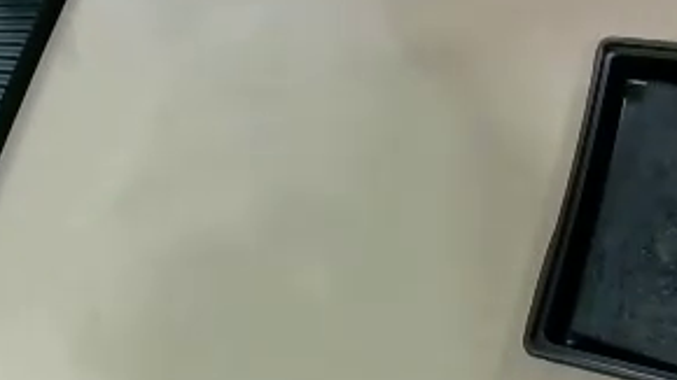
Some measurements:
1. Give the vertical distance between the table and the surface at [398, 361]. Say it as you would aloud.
zero centimetres
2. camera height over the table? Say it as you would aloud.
forty-five centimetres
